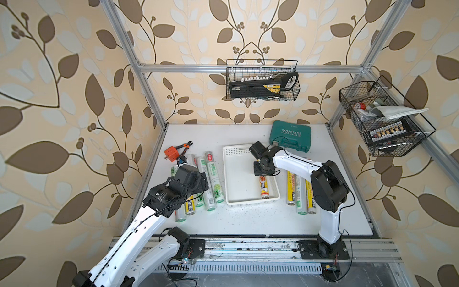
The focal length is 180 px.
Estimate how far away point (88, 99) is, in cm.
64.3
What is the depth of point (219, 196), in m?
0.862
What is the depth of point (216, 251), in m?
0.754
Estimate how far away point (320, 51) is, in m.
0.879
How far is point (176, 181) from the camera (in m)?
0.528
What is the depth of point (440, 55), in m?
0.599
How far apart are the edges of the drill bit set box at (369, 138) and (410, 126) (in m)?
0.130
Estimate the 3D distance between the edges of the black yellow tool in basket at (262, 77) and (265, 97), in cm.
9.3
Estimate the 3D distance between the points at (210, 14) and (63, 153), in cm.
76.7
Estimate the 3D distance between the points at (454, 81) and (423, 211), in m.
0.460
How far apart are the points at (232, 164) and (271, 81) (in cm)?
49.5
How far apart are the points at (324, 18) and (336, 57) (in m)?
0.216
